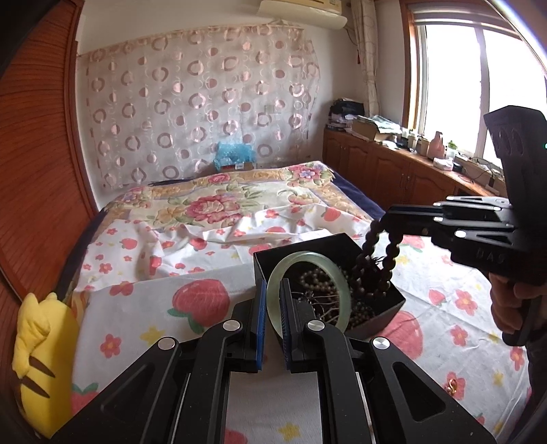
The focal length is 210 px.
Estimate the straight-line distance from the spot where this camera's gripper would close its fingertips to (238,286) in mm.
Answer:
151

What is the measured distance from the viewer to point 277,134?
1908mm

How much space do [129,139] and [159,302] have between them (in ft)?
6.296

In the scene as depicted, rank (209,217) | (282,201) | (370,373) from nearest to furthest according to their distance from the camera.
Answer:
1. (370,373)
2. (209,217)
3. (282,201)

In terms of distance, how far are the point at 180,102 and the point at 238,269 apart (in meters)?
1.833

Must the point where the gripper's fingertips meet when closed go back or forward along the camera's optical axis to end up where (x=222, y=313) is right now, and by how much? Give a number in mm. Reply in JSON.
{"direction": "forward", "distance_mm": 104}

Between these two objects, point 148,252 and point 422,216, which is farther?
point 148,252

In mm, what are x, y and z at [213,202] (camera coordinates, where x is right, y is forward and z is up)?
(-311, 1057, 154)

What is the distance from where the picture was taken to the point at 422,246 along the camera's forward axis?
334 mm

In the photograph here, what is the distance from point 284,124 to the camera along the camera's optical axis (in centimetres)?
186.5

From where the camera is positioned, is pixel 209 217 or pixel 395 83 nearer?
pixel 209 217

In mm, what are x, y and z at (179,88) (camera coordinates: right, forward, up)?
(-817, 1378, 1250)

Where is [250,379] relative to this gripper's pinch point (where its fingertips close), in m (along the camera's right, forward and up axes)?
(-0.022, 0.038, -0.110)

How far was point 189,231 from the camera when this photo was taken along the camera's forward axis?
0.807 meters

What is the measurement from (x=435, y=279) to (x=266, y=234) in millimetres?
603

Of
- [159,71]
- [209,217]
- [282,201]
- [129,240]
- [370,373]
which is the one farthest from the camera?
[159,71]

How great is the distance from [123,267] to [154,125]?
1.494m

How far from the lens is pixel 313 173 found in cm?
132.3

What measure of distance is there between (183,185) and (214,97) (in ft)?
3.241

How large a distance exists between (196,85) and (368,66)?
1628mm

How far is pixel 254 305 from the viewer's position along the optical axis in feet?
0.311

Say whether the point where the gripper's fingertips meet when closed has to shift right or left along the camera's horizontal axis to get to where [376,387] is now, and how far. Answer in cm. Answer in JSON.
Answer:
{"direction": "right", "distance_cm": 3.4}

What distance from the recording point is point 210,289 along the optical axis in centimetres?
26.3

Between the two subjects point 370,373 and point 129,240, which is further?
point 129,240

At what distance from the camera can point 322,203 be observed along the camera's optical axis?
1060mm

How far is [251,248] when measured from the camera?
0.734 meters

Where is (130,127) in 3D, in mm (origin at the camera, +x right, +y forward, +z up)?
(-1286, 1392, 939)
